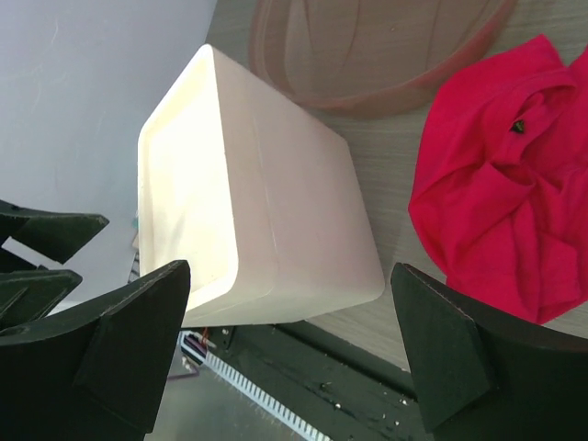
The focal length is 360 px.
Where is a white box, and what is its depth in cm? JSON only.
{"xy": [250, 197], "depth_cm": 33.7}
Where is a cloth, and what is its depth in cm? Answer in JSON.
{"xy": [499, 206], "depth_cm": 37.0}
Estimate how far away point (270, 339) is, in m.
0.60
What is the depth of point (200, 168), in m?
0.41
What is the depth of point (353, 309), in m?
0.52
